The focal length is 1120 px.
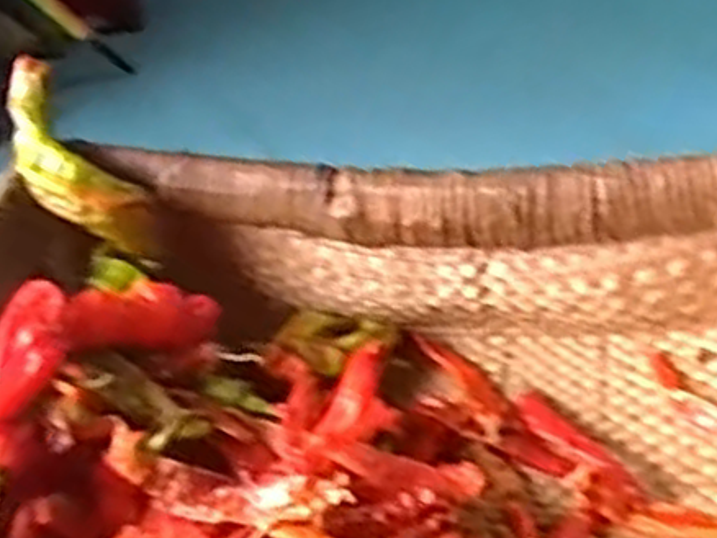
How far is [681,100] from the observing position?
6.720ft

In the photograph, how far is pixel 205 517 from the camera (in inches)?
20.42

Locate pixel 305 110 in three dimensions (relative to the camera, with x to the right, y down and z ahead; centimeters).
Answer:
(-9.4, -28.2, 198.6)

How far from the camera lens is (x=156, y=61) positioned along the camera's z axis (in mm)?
1844

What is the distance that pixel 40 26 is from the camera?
1.806 m

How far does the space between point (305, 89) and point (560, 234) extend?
143.3cm

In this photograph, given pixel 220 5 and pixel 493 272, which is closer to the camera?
pixel 493 272

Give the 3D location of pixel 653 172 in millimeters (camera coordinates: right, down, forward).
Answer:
(156, -51, 586)

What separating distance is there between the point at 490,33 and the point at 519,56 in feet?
0.277

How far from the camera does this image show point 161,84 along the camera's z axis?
72.25 inches

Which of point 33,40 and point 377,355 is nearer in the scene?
point 377,355

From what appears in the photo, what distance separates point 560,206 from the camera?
0.601 m

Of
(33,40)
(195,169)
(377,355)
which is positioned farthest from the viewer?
(33,40)

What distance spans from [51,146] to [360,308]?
0.679 feet

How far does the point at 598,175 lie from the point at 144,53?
135.9 centimetres

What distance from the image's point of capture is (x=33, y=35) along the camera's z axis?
181.2cm

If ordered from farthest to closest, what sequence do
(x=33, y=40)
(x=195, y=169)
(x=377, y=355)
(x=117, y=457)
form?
(x=33, y=40) > (x=195, y=169) > (x=377, y=355) > (x=117, y=457)

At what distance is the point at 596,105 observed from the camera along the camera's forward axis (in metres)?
2.035

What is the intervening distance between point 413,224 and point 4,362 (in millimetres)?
227

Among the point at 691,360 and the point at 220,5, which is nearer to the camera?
the point at 691,360

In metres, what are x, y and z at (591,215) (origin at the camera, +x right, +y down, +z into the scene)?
(0.125, -0.029, 0.596)

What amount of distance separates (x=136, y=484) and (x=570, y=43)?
1.740 metres

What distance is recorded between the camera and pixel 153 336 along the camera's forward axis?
610 mm
